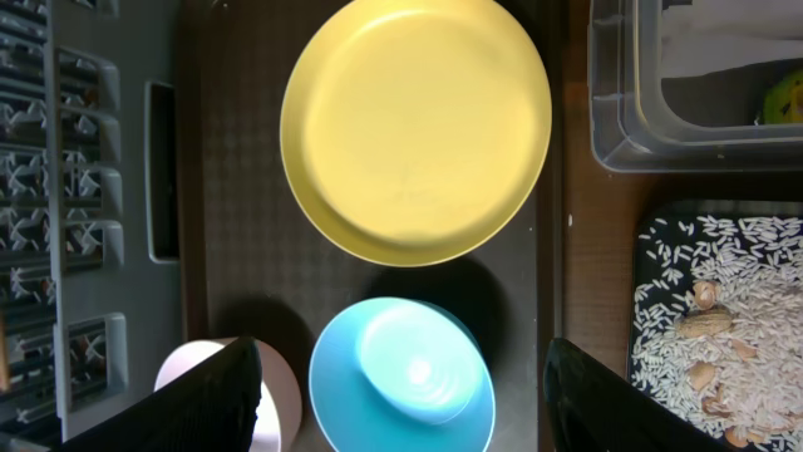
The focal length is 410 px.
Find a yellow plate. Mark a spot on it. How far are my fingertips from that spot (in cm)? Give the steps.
Where the fingertips would meet: at (397, 373), depth ≈ 9.5 cm
Yellow plate: at (417, 108), depth ≈ 27.7 cm
Ahead = object depth − fingertip depth = 27.7 − 9.5 = 18.2 cm
Right of the fingertips ≈ 1.3 cm
Down from the fingertips ≈ -11.3 cm
Straight-line distance = √(ahead² + right² + down²) = √(18.2² + 1.3² + (-11.3)²) = 21.5 cm
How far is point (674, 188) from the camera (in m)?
0.232
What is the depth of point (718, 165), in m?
0.222
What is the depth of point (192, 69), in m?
0.342
